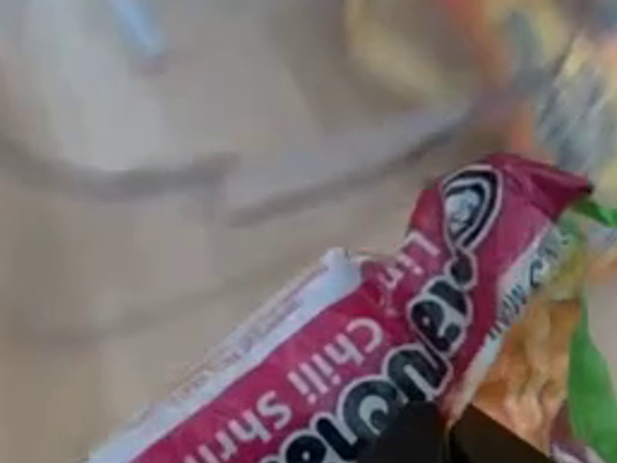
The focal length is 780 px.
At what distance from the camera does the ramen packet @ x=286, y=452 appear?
Its depth is about 10.6 centimeters.
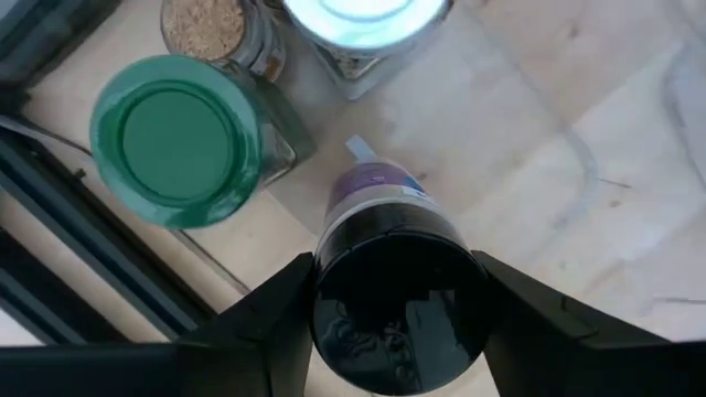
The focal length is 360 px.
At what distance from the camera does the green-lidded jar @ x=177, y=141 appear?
Its depth is about 8.4 centimeters.
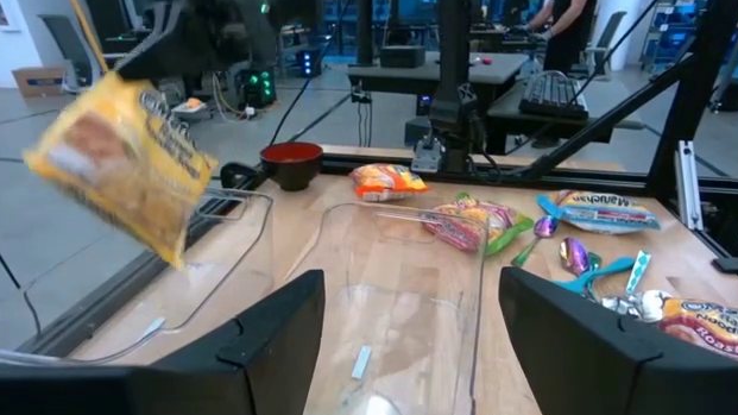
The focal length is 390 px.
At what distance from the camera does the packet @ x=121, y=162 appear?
Its depth is about 30.2 centimeters.
